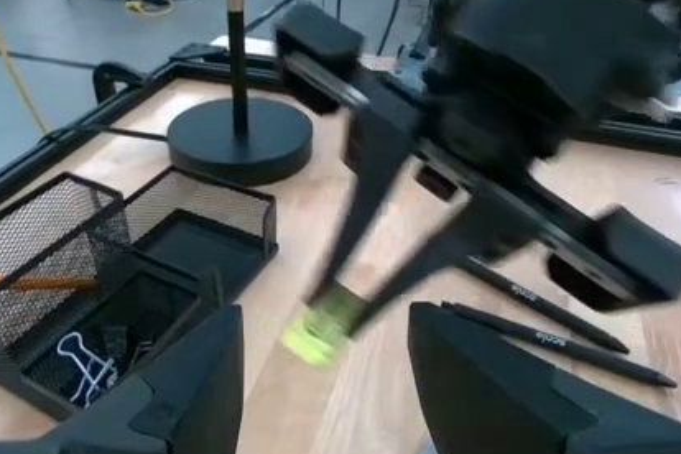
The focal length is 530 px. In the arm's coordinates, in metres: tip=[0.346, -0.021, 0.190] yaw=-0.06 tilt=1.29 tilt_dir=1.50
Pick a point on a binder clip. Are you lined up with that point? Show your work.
Binder clip: at (81, 357)
Going straight down, the gripper lands: below the picture
Gap right in the picture ≈ -0.121 m
Gap up in the picture ≈ 0.138 m
Picture right, in the arm's axes = (cos(yaw), sin(yaw)) = (cos(-0.06), sin(-0.06)) = (0.998, -0.060)
Picture up, in the arm's axes = (-sin(yaw), cos(yaw)) = (0.060, 0.998)
Move = gap right * picture right + gap up * picture up = -0.121 * (0.998, -0.060) + 0.138 * (0.060, 0.998) = (-0.112, 0.145) m
Goal = tip + move = (0.346, -0.021) + (-0.112, 0.145) = (0.234, 0.124) m
Distance to move = sqrt((-0.112)^2 + 0.145^2) = 0.183 m
Lined up (within 0.02 m)? 0.183 >= 0.02, so no
